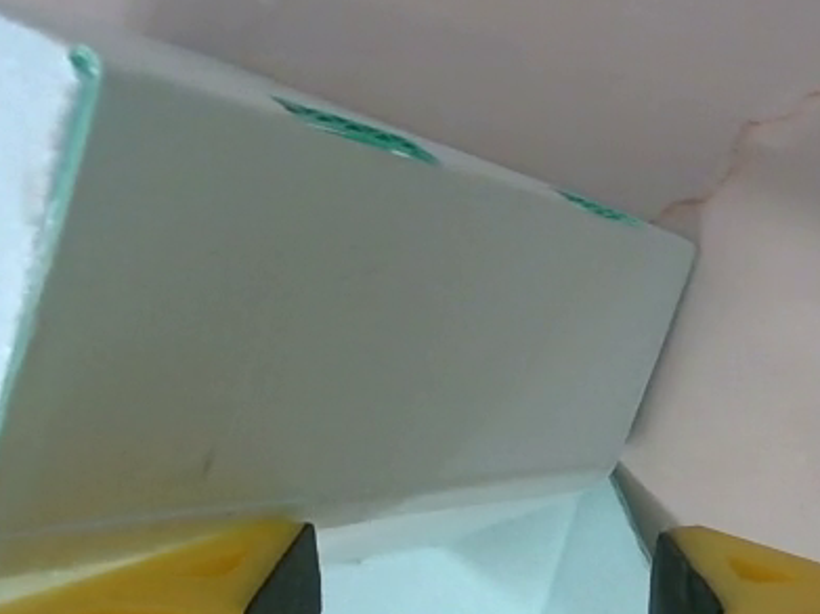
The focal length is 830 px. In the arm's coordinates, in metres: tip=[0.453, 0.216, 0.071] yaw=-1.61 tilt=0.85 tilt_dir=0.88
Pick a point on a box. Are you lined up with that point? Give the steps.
Box: at (351, 313)
Going straight down, the gripper lands at: (708, 475)
Error right in the image ≈ -0.005 m
Error up in the image ≈ 0.029 m
Image right, in the arm's axes = (cos(yaw), sin(yaw)) = (cos(-1.61), sin(-1.61)) = (-0.039, -0.999)
Image up, in the arm's axes = (-sin(yaw), cos(yaw)) = (0.999, -0.039)
Move = error right × image right + error up × image up = -0.005 × (-0.039, -0.999) + 0.029 × (0.999, -0.039) = (0.029, 0.004) m
Goal = tip + move = (0.453, 0.216) + (0.029, 0.004) = (0.482, 0.220) m
Distance to move = √(0.029² + 0.004²) = 0.029 m
Lined up (within 0.02 m)? 0.029 ≥ 0.02, so no
